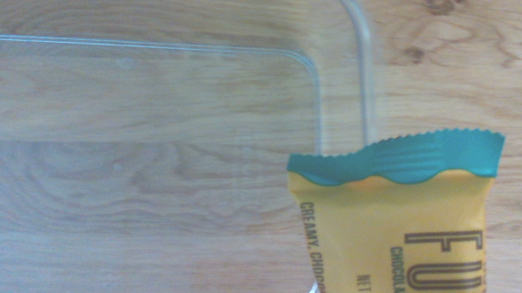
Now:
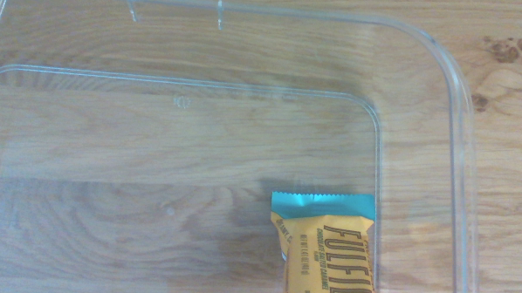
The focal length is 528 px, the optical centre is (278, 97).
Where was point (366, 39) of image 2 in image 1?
out of view
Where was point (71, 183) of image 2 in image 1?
[23, 145]
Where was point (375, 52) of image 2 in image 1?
[312, 10]
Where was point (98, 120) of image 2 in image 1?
[46, 85]
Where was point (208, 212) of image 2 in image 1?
[154, 166]
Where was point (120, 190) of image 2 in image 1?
[69, 149]
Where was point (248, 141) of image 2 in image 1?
[191, 99]
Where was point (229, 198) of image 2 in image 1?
[174, 153]
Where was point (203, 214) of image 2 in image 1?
[150, 168]
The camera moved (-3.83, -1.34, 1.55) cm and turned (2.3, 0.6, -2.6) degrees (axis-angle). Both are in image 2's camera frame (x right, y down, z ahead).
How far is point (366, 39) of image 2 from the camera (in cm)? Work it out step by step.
Same point in image 1: out of view, so can't triangulate
Depth ≈ 32.1 cm
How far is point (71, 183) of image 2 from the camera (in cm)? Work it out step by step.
Same point in image 1: (23, 145)
Lens distortion: small
With the camera's turn undone = (23, 145) rotated by (-2.3, -0.6, 2.6) degrees = (13, 155)
Parallax in x = 13 - 71 = -58 px
Pixels from centre = 13 - 278 = -265 px
Depth = (focal length * move right - pixels from centre * move ahead) / parallax = (528 * (-3.83) - (-265) * 1.55) / (-58) = (-2022.24 - (-410.75)) / (-58) = -1611.49 / (-58) = 27.8 cm
